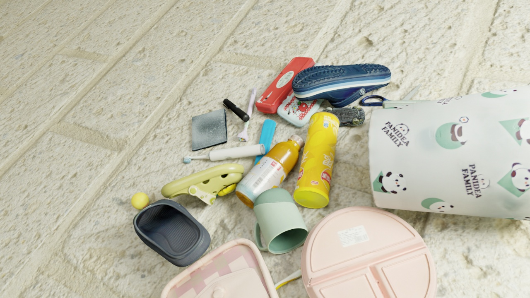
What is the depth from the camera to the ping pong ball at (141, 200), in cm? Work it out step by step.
Edge pixels: (130, 201), (149, 201)
Actual size across the view ≈ 4.4 cm
Size in the image = 149 - 130 = 19 px
Focal length ≈ 380 px
Depth = focal length × actual size / size in the image = 380 × 4.4 / 19 = 88.0 cm
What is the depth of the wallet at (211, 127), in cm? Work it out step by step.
Edge pixels: (224, 109), (192, 150)
Actual size across the view ≈ 13.8 cm
Size in the image = √((224 - 192)² + (150 - 109)²) = 52 px
Depth = focal length × actual size / size in the image = 380 × 13.8 / 52 = 100.8 cm
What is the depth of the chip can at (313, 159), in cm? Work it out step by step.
Edge pixels: (323, 111), (309, 208)
Actual size across the view ≈ 21.0 cm
Size in the image = √((323 - 309)² + (208 - 111)²) = 98 px
Depth = focal length × actual size / size in the image = 380 × 21.0 / 98 = 81.4 cm
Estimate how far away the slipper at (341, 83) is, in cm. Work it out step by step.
Edge pixels: (291, 86), (389, 81)
Actual size across the view ≈ 23.9 cm
Size in the image = √((389 - 291)² + (86 - 81)²) = 98 px
Depth = focal length × actual size / size in the image = 380 × 23.9 / 98 = 92.7 cm
